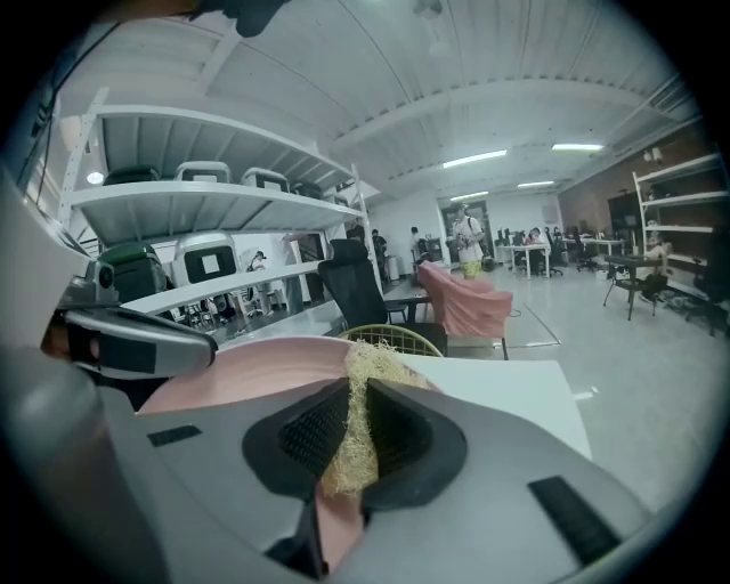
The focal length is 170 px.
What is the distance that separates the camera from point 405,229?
16.620ft

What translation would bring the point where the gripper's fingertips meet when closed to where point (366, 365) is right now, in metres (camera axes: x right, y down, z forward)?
(0.012, -0.005, 0.009)

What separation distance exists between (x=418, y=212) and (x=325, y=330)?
505.5 cm

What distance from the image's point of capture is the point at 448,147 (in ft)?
8.33

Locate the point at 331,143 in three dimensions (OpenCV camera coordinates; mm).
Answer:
(-433, -2345, 2116)

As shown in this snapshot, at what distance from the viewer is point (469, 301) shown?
1.11 meters

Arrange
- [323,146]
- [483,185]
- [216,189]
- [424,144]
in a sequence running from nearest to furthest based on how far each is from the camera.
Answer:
1. [216,189]
2. [323,146]
3. [424,144]
4. [483,185]

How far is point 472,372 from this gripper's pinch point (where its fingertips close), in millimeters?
234

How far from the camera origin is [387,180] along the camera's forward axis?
3.86 m

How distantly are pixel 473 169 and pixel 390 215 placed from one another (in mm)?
2705

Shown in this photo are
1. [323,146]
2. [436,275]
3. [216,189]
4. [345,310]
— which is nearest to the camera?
[216,189]

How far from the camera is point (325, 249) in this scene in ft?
6.58

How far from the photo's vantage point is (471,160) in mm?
2295

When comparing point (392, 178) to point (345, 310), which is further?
point (392, 178)

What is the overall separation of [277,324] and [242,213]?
0.89 m

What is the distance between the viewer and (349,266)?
1147mm

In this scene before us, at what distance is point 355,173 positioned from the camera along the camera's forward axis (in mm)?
1557

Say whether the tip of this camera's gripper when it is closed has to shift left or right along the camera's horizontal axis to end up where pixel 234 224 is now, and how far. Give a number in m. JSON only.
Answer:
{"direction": "left", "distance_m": 0.895}

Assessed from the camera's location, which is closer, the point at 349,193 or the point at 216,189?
the point at 216,189

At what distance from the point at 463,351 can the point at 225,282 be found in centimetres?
185.2

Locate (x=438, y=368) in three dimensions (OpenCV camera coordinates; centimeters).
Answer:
(13.4, 12.3, 26.6)

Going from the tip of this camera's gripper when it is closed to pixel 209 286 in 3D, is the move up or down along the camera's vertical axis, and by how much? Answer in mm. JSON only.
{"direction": "up", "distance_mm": 90}

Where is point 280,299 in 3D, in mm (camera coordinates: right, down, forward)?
(-2132, 82, 4391)

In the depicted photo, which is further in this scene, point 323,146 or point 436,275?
point 323,146

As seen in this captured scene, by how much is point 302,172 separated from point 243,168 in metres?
0.52

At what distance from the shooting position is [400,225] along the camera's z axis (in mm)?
5070

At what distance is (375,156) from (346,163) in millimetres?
598
